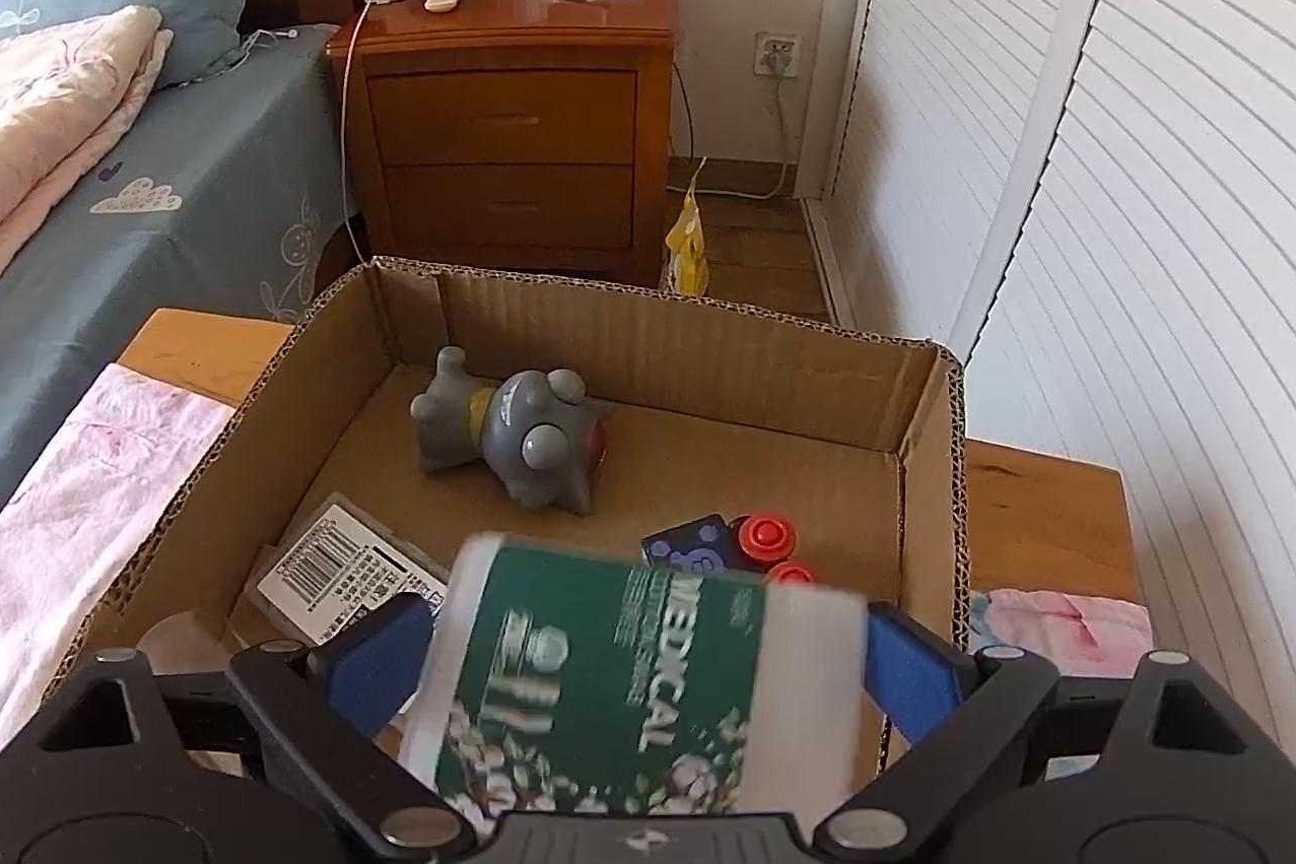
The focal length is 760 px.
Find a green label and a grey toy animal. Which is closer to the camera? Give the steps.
Green label: at (607, 683), depth ≈ 11.2 cm
Grey toy animal: at (539, 426), depth ≈ 27.4 cm
Depths: 11.2 < 27.4
Closer: green label
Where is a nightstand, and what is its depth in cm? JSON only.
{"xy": [505, 128], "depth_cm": 97.5}
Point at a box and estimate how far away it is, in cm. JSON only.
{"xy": [748, 408], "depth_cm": 32.0}
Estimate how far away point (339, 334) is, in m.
0.300
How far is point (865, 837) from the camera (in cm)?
5.4
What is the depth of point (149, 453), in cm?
32.1
